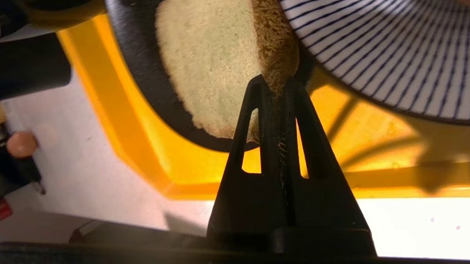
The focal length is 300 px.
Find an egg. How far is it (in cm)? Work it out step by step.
Location: (21, 145)
Endpoints: (6, 144), (37, 144)
Apparent size = 37 − 6 = 31 px
Real size ≈ 6.7 cm
Distance from the camera = focal length × real size / apparent size = 300 × 6.7 / 31 = 64.8 cm
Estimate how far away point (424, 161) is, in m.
0.162
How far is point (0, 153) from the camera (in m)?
0.832
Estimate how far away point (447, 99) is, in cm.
9.7
